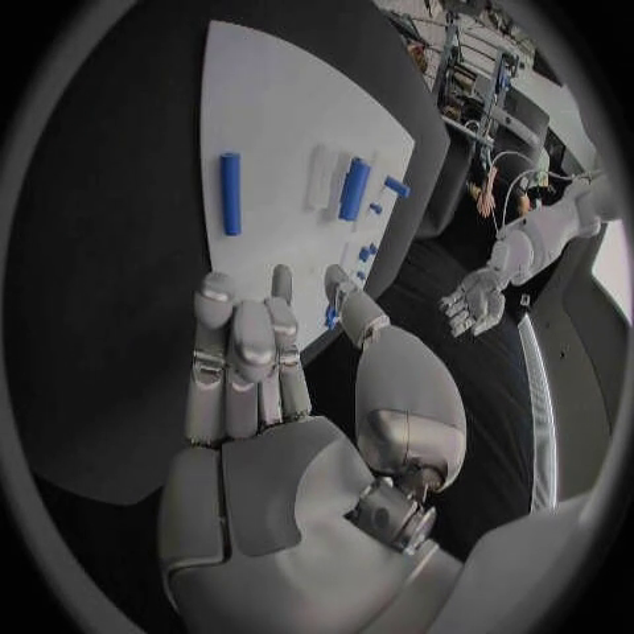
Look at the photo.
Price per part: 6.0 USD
Which lies at a shorter distance from the camera: the spot at (x=412, y=182) or the rod seen at (x=231, y=192)? Of the two, the spot at (x=412, y=182) and the rod seen at (x=231, y=192), the one nearest the camera is the rod seen at (x=231, y=192).
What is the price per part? The price per part is 6.0 USD.
How far from the camera would you say the spot at (x=432, y=155) is? Roughly is fine. Looking through the camera, the spot at (x=432, y=155) is about 36 centimeters away.
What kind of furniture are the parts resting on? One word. Table
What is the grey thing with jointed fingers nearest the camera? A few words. A robot hand
With the spot at (x=211, y=147) as zero, what's the depth of the spot at (x=420, y=152)? Roughly is fine. Relative to the camera, the spot at (x=420, y=152) is deeper than the spot at (x=211, y=147) by 22 centimeters.
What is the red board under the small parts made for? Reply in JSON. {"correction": "The board under the small parts is white, not red.", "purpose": "not clear from the photo"}
